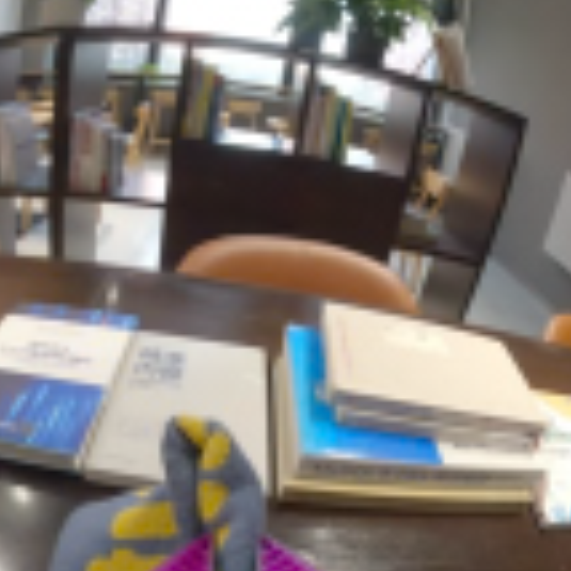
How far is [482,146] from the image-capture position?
1660mm

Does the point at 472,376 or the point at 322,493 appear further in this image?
the point at 472,376

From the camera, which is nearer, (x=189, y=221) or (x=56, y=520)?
(x=56, y=520)

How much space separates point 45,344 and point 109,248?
7.927ft

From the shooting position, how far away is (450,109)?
5046mm

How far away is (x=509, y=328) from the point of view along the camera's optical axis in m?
2.927

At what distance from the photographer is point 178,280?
0.687 metres

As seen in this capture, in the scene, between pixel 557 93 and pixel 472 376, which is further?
pixel 557 93

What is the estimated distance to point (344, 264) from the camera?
807 millimetres

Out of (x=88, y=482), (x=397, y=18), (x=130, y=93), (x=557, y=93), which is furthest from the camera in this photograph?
(x=130, y=93)

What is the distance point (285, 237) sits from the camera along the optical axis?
58.27 inches

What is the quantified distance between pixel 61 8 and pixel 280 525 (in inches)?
65.53

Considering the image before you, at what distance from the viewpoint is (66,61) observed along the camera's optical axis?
121.2cm

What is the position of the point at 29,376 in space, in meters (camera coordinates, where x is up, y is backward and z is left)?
(-0.078, -0.380, 0.236)

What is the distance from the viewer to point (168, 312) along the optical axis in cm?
59.6

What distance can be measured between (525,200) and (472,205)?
8.441ft

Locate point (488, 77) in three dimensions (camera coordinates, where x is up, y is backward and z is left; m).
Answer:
(2.348, -4.401, -2.260)

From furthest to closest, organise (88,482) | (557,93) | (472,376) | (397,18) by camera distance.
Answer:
(557,93), (397,18), (472,376), (88,482)

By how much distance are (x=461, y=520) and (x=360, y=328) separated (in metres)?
0.214

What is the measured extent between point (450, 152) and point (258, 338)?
5.039 meters

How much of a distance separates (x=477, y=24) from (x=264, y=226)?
194.03 inches

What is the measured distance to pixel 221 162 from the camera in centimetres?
137.3

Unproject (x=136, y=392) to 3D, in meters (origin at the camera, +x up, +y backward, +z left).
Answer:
(-0.097, -0.411, 0.138)
